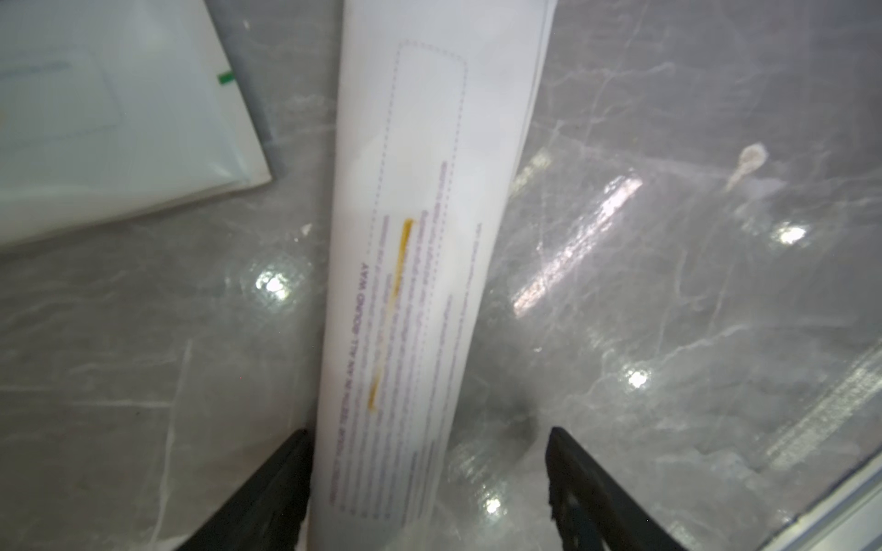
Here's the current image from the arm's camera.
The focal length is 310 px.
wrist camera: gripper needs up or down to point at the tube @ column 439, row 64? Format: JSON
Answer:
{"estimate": "up"}
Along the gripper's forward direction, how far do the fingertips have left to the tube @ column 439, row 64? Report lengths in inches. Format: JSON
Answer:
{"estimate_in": 0.8}
